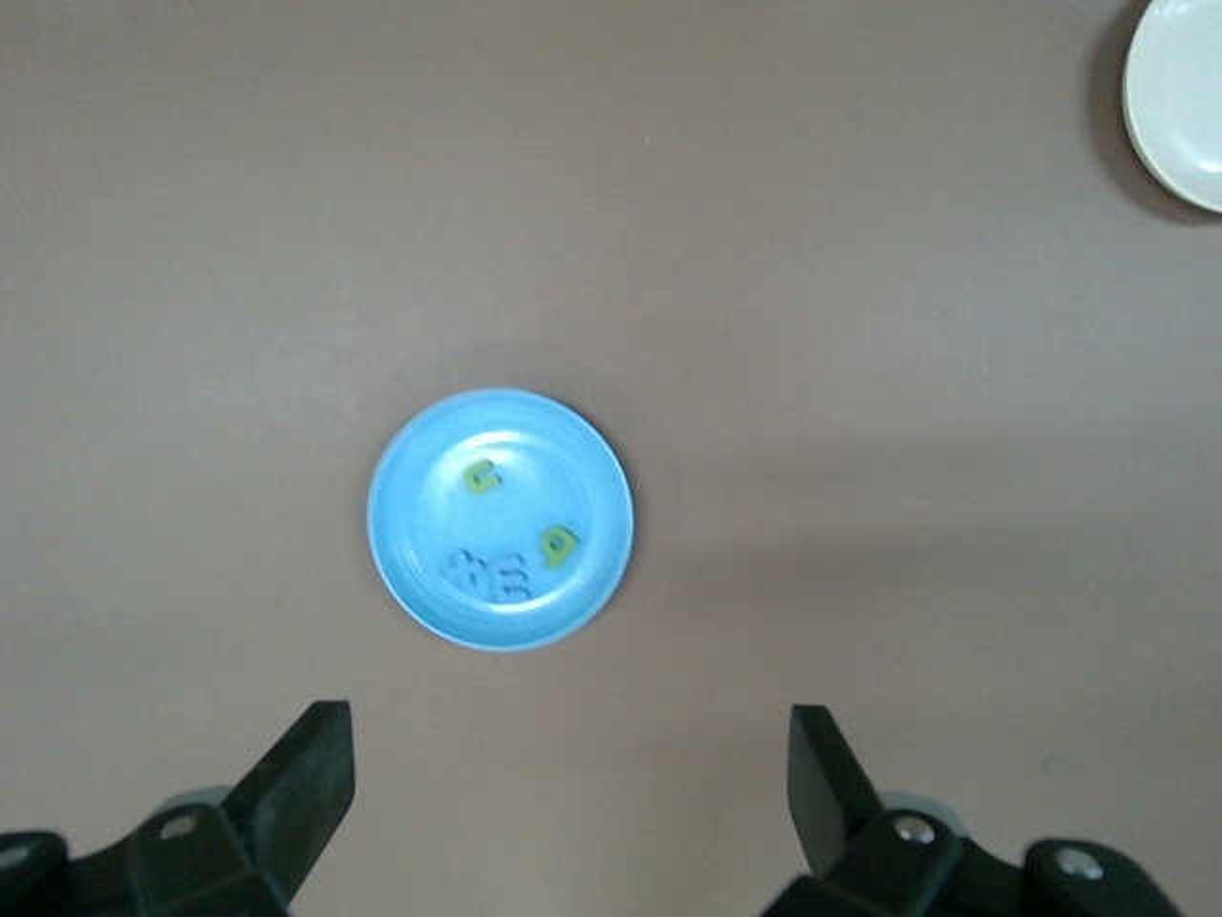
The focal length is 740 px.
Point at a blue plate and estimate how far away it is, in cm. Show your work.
Pixel: (438, 495)
Edge pixels: (367, 520), (634, 520)
Apparent span = 634 - 367 = 267 px
Physical span: about 20.2 cm
Depth = focal length * physical span / apparent span = 740 * 20.2 / 267 = 56.0 cm
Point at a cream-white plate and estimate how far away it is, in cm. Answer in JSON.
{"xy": [1182, 96], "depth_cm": 56.5}
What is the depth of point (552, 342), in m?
0.575
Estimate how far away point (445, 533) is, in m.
0.579
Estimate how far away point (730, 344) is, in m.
0.578
